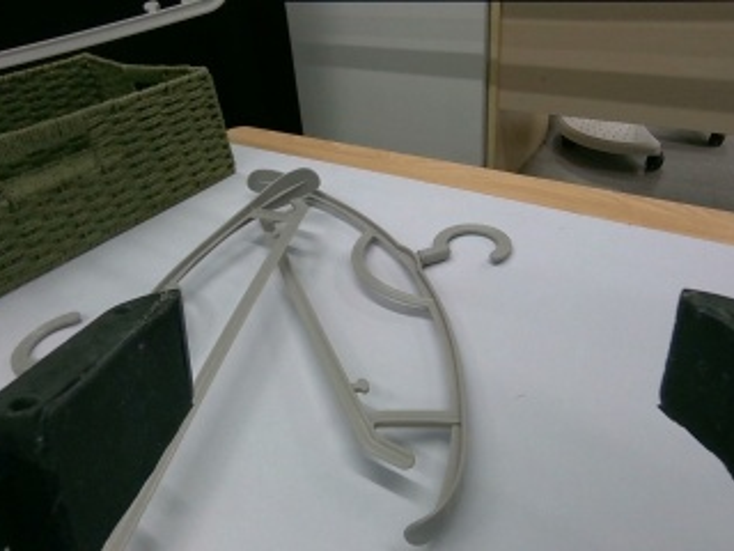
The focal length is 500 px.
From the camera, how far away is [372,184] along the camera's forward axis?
0.534 metres

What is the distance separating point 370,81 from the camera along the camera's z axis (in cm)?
165.4

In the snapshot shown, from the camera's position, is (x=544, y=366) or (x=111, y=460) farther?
(x=544, y=366)

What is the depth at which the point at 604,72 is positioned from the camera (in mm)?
1285

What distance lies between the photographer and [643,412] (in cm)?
27.2

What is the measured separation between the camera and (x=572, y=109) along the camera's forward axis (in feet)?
4.531

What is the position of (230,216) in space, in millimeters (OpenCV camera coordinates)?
(-138, -60, 511)

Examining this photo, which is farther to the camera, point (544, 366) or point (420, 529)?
point (544, 366)

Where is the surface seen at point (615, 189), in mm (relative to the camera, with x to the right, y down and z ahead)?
(831, -287, 1636)

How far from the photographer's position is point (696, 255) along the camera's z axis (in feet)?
1.234

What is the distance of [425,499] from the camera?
0.813 ft

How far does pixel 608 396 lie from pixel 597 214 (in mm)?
226

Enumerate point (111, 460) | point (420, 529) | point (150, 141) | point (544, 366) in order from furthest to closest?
point (150, 141) > point (544, 366) > point (420, 529) > point (111, 460)

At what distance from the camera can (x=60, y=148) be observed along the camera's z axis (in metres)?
0.441

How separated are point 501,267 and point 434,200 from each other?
125 millimetres

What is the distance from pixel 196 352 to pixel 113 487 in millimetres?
296

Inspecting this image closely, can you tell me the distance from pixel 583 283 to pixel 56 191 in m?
0.453

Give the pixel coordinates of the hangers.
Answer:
(354, 299)
